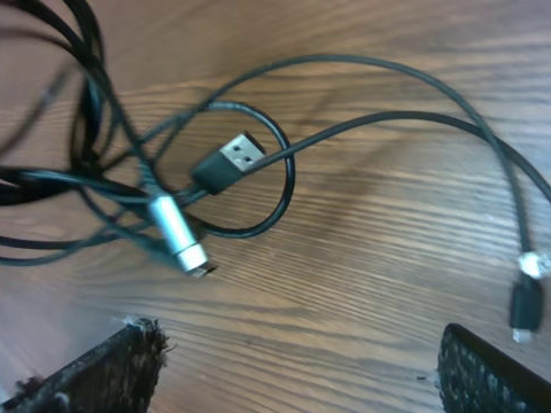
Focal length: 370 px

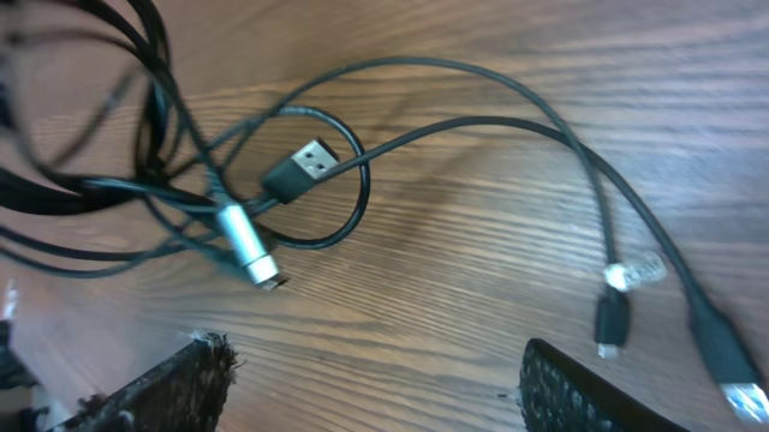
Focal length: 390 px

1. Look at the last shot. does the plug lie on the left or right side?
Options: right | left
right
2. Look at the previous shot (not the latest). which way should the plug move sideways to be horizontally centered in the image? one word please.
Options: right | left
left
